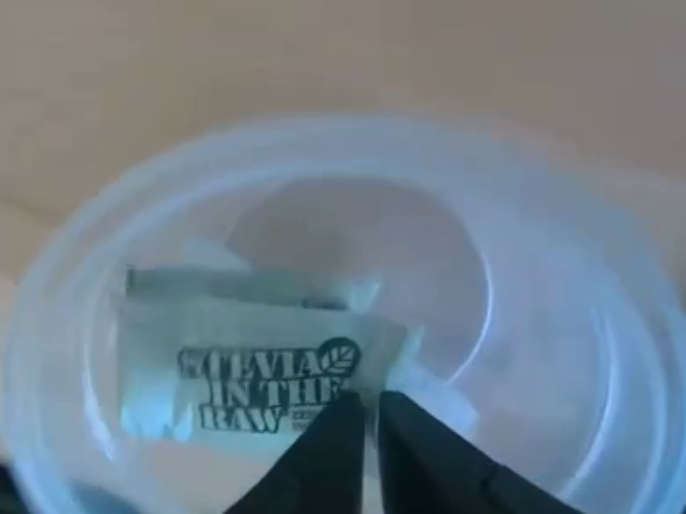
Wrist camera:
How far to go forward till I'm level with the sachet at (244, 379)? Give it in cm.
~0.8 centimeters

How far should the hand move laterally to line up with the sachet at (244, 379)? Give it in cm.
left: 2.6 centimeters

